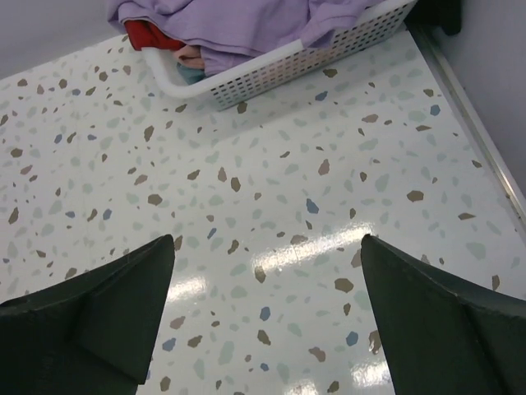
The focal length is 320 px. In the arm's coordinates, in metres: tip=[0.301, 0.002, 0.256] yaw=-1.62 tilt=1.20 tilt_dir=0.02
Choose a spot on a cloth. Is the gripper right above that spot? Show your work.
Cloth: at (233, 30)
Where the gripper would land: (304, 283)
Error right in the picture ≈ -0.063 m
Error up in the picture ≈ 0.266 m
Picture right, in the arm's axes = (cos(yaw), sin(yaw)) = (cos(-1.62), sin(-1.62)) = (-0.049, -0.999)
Picture up, in the arm's axes = (-sin(yaw), cos(yaw)) = (0.999, -0.049)
Move = error right × picture right + error up × picture up = -0.063 × (-0.049, -0.999) + 0.266 × (0.999, -0.049) = (0.269, 0.050) m
Goal = tip + move = (0.301, 0.002) + (0.269, 0.050) = (0.570, 0.052) m
Distance to move = √(0.269² + 0.050²) = 0.274 m
Lined up (within 0.02 m)? 0.274 ≥ 0.02, so no
